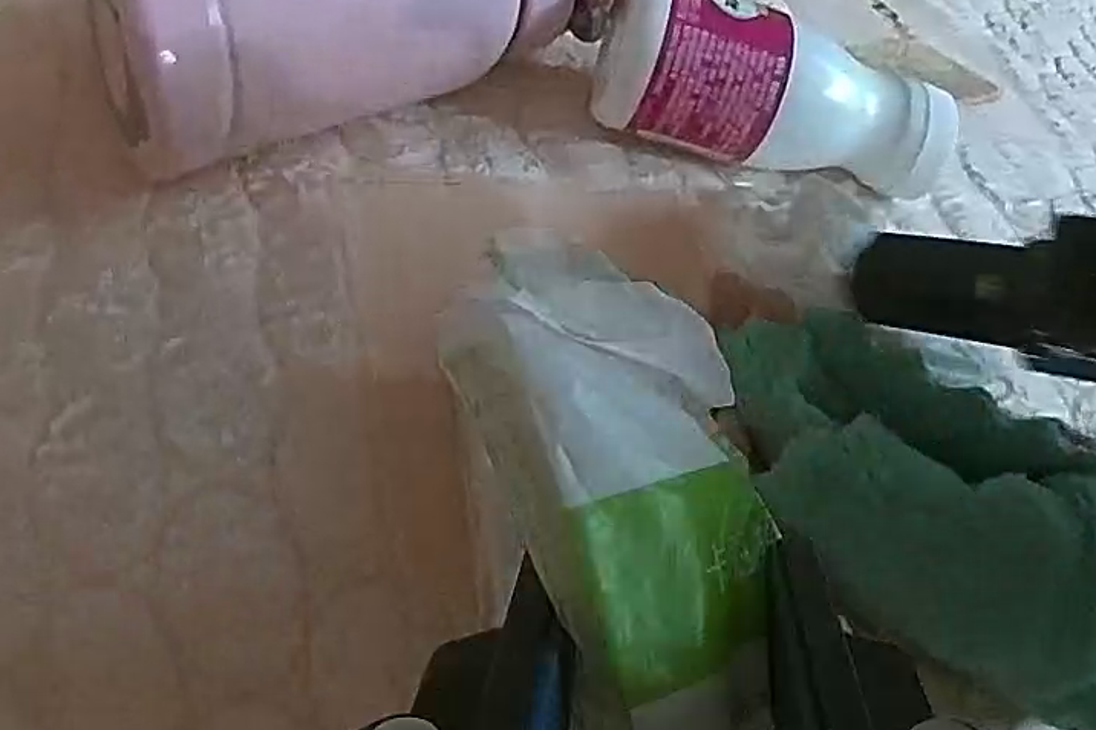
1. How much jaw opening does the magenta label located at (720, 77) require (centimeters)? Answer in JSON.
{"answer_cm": 3.7}
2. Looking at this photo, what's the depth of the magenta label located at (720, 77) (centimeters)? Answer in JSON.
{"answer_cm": 25.2}
